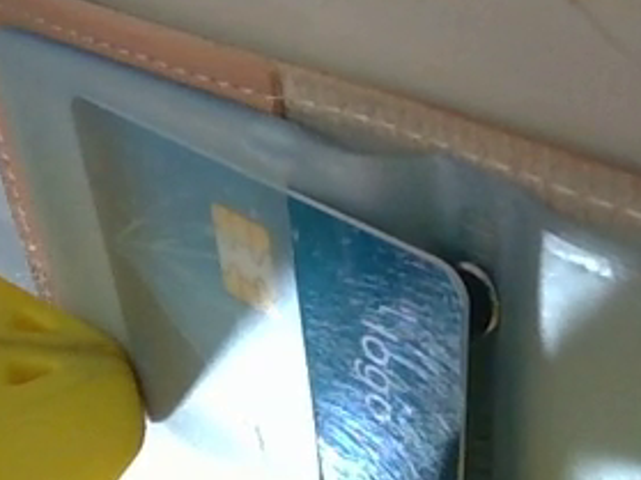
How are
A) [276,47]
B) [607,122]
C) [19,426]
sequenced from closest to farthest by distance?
[607,122] < [276,47] < [19,426]

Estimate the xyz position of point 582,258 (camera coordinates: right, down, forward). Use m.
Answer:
(0.020, 0.001, 0.066)

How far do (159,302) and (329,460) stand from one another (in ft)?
0.10

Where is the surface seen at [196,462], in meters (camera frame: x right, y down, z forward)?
(-0.017, 0.031, 0.126)

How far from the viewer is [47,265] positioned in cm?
13.2

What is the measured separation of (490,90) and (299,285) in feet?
0.10

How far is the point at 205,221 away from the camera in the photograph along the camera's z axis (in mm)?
97

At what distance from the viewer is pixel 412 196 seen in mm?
75

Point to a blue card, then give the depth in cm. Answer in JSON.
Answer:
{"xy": [391, 405], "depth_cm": 8.5}

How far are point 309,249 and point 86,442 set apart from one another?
49mm

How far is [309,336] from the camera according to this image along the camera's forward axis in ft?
0.30

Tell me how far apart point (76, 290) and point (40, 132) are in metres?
0.02

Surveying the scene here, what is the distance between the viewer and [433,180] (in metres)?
0.07

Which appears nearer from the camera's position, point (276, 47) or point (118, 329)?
point (276, 47)

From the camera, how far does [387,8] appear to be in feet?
0.24

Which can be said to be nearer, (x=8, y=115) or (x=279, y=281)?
(x=279, y=281)

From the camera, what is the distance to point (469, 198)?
72 mm

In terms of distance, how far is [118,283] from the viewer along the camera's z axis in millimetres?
118
